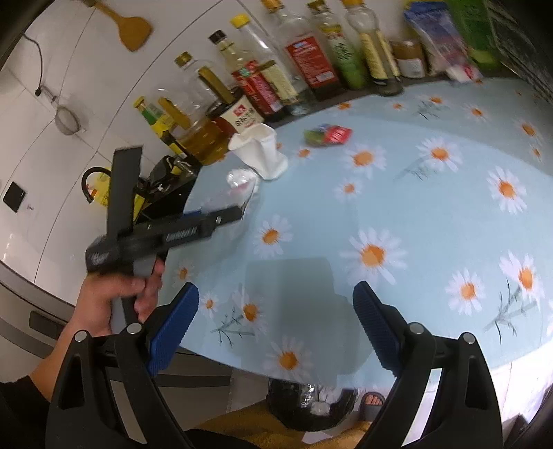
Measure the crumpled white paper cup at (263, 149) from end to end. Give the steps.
Physical size ≈ 8.9 cm
Endpoints: (242, 131), (286, 170)
Apparent size = √((286 - 242)² + (170 - 131)²) = 59 px
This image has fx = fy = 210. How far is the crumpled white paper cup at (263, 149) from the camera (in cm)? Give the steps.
Distance = focal length · physical size / apparent size = 210 · 8.9 / 59 = 31.7 cm
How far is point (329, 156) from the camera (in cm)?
28.8
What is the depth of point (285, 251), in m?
0.252
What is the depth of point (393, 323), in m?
0.072
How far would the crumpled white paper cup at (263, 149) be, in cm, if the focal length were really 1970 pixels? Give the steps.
Distance = focal length · physical size / apparent size = 1970 · 8.9 / 59 = 297.2 cm
